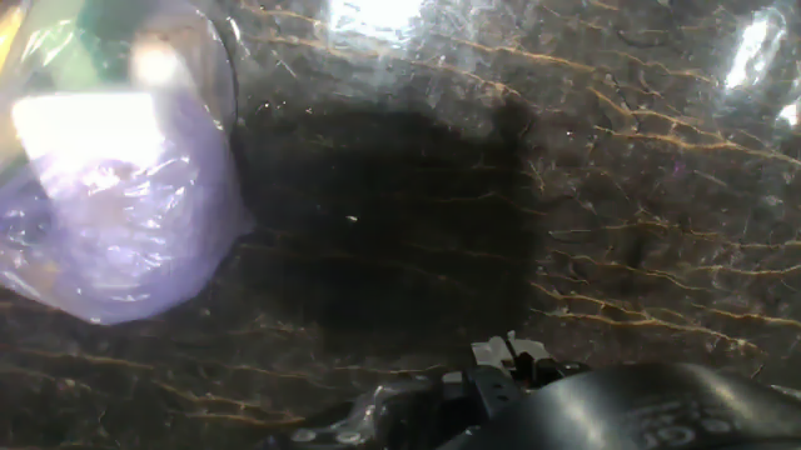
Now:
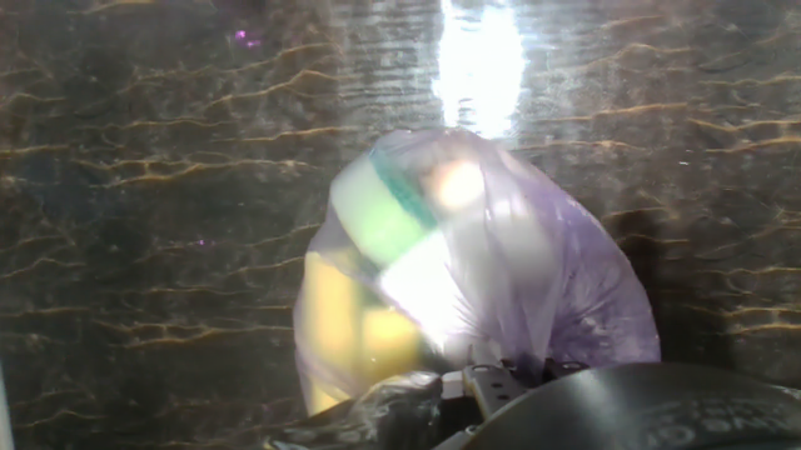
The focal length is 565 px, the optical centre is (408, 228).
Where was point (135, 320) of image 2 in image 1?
out of view
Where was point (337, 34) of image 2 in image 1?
out of view
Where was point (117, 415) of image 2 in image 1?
out of view
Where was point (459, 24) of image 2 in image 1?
out of view
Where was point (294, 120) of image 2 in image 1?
out of view
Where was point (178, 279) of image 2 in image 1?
out of view
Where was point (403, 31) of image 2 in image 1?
out of view
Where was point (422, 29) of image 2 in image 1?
out of view
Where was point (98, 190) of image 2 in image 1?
out of view
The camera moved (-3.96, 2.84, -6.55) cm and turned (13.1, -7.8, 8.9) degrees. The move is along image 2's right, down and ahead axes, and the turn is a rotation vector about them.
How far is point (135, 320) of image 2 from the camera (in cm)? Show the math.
Same point in image 1: out of view, so can't triangulate
Depth ≈ 51.7 cm
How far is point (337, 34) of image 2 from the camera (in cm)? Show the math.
Same point in image 1: out of view, so can't triangulate
Depth ≈ 46.0 cm
